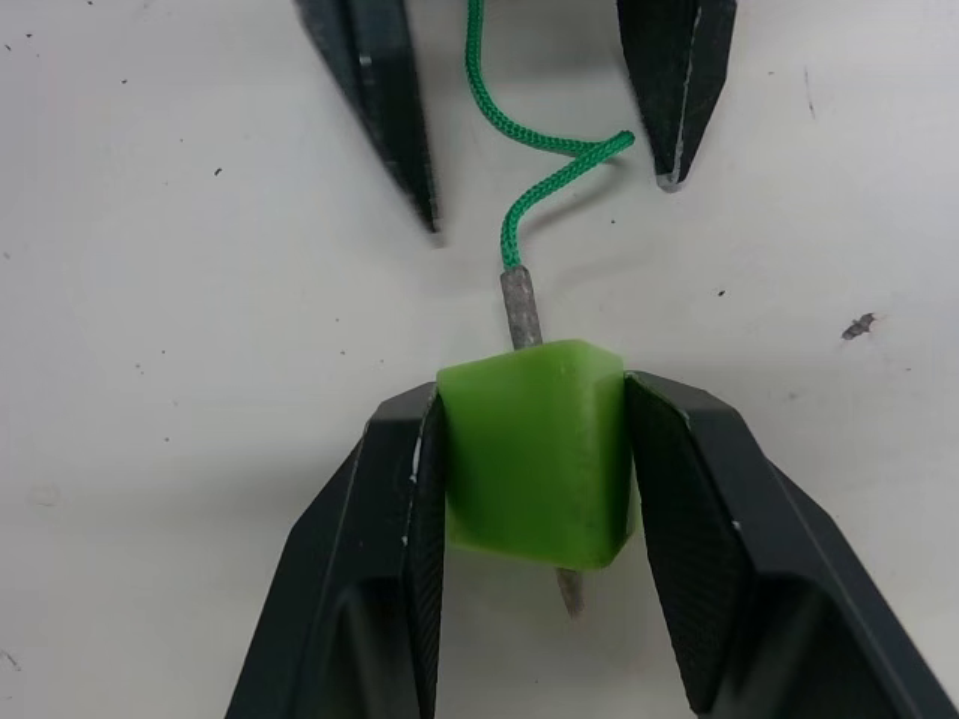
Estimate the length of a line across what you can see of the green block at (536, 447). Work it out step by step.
True size ~ 2.9 cm
Endpoints: (529, 349), (544, 560)
Size in pixels = sqrt((544 - 529)**2 + (560 - 349)**2) = 212 px
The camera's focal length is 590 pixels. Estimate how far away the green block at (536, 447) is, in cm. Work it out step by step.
Depth = focal length * true size / size in pixels = 590 * 2.9 / 212 = 8.1 cm
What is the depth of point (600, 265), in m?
0.103
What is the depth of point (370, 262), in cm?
10.5
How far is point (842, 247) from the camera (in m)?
0.104
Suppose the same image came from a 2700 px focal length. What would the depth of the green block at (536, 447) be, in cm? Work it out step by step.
Depth = focal length * true size / size in pixels = 2700 * 2.9 / 212 = 36.9 cm
